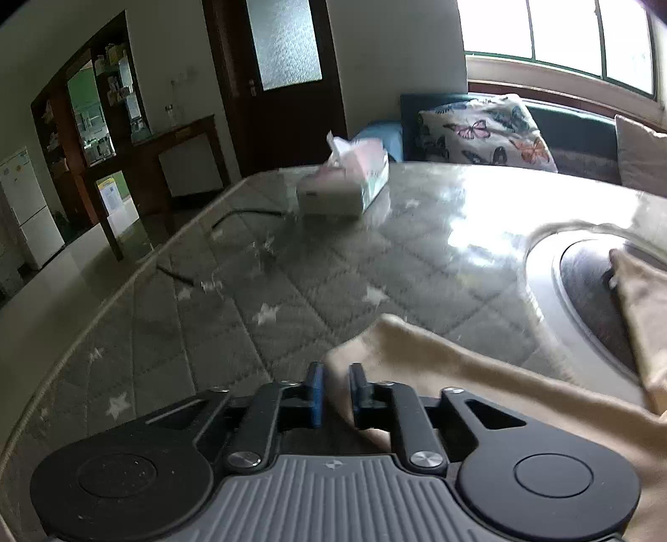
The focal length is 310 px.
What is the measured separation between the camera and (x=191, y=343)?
0.23 m

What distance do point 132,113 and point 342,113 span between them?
200.1cm

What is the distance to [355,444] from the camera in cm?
14.9

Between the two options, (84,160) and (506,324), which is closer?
(506,324)

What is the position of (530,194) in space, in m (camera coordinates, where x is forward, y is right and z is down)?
(0.376, 0.280, -0.114)

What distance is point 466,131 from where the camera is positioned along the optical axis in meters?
1.26

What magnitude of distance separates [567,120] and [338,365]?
194.8cm

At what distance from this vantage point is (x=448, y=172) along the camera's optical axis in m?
0.47

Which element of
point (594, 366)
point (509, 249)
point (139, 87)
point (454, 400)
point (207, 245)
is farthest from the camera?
point (139, 87)

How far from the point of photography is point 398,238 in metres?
0.32

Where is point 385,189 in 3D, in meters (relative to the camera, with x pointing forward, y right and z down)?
(0.427, 0.073, -0.114)

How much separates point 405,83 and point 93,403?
1957 millimetres

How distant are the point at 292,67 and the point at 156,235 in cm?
172.6

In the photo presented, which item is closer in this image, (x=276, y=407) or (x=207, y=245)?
(x=276, y=407)

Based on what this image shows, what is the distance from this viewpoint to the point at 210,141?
2.08 m

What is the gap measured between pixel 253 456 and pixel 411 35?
2.00 meters

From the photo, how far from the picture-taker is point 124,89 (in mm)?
2106

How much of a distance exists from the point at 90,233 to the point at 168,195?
151.6 centimetres

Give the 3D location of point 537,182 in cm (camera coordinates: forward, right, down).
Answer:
(41.0, 32.2, -14.7)

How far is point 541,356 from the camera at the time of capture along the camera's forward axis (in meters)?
0.17

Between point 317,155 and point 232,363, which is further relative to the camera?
point 317,155

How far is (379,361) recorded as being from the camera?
0.18 meters

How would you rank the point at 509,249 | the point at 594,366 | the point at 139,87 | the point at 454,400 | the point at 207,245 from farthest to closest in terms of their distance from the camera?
the point at 139,87
the point at 207,245
the point at 509,249
the point at 594,366
the point at 454,400
